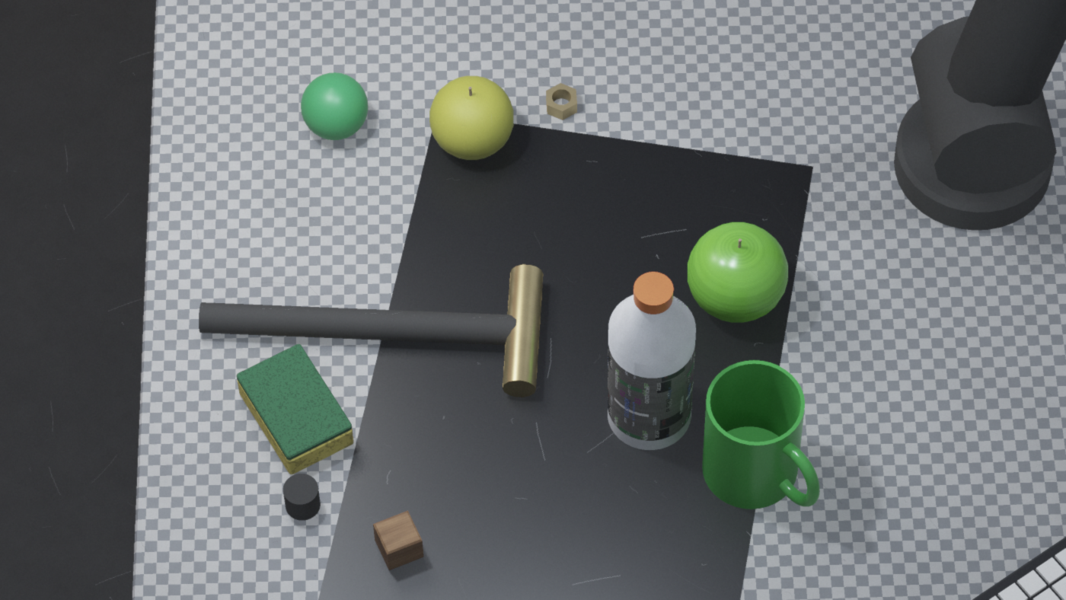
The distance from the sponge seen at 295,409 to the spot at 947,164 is 0.56 m.
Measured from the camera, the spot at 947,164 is 2.75 m away.
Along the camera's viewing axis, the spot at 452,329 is 2.75 m out.
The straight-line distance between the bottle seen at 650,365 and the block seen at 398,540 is 0.24 m.
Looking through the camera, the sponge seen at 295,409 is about 2.71 m away.
